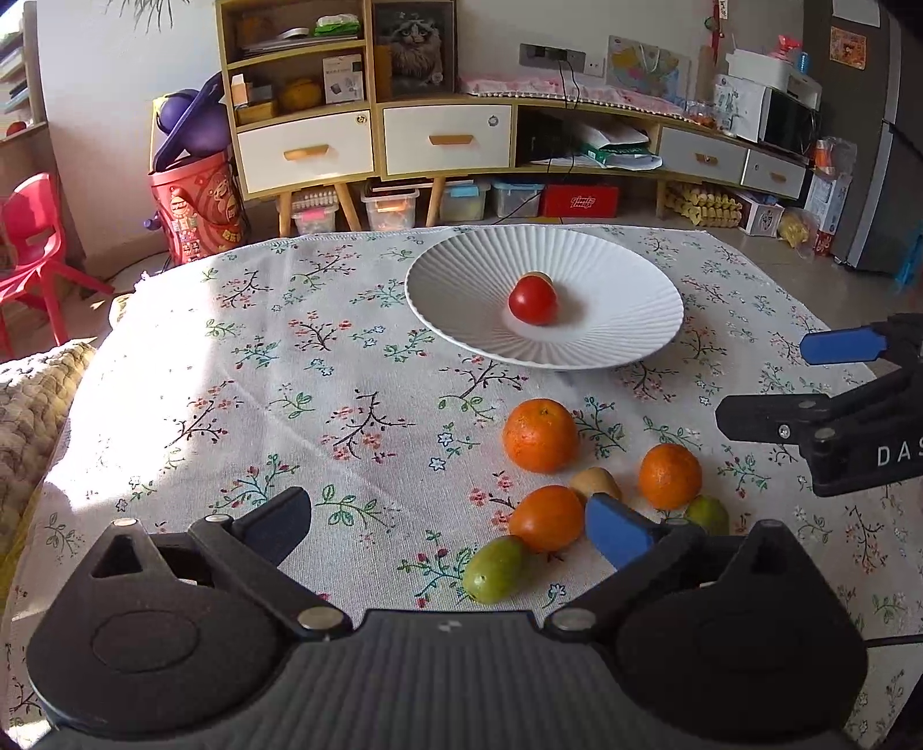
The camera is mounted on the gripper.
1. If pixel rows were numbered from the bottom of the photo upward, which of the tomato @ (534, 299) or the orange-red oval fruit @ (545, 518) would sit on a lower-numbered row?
The orange-red oval fruit
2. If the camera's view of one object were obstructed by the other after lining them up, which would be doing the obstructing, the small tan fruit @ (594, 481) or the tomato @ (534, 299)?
The small tan fruit
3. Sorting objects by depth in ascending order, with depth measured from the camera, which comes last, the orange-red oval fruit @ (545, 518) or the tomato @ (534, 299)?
The tomato
